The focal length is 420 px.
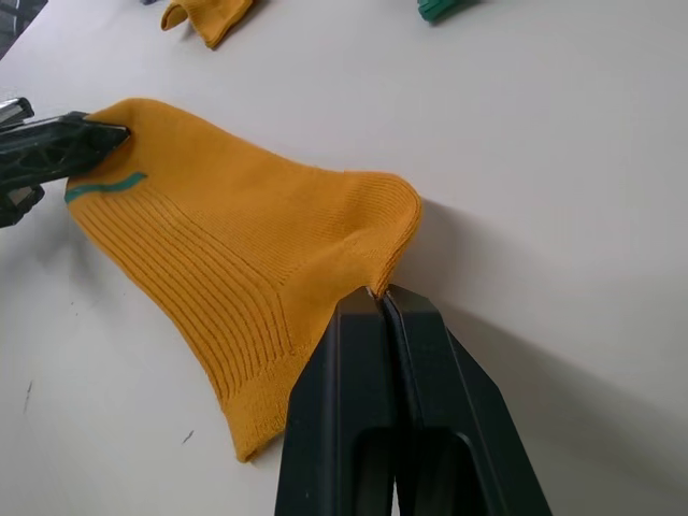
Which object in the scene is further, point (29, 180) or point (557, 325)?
point (29, 180)

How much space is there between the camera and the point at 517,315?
10.9cm

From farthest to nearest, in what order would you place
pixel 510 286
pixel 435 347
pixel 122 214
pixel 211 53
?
pixel 211 53 → pixel 122 214 → pixel 510 286 → pixel 435 347

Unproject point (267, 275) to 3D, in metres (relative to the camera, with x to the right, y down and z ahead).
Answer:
(-0.025, 0.006, 0.138)

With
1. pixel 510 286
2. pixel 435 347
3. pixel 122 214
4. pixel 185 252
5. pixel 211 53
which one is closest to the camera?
pixel 435 347

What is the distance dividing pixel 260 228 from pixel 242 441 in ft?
0.228

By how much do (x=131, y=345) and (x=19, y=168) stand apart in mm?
113

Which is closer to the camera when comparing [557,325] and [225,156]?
[557,325]

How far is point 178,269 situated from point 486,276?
11.3 cm

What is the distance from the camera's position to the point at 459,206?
126 mm

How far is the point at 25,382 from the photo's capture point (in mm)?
210

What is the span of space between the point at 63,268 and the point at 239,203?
5.70 inches

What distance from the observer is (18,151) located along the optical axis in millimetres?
204

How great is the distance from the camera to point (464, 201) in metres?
0.126

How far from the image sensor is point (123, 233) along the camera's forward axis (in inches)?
7.47

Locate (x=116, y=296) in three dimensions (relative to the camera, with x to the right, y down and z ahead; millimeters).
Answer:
(-110, 19, 201)

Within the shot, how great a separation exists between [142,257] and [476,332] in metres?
0.137

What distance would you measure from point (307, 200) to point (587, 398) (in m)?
0.097

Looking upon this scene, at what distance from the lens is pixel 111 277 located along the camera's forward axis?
210 millimetres

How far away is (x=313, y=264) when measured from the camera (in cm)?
12.6

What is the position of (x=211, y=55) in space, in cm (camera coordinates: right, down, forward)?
(-8.4, -12.6, 26.1)

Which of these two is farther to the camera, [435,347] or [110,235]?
[110,235]

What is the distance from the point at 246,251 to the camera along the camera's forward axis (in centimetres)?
14.8
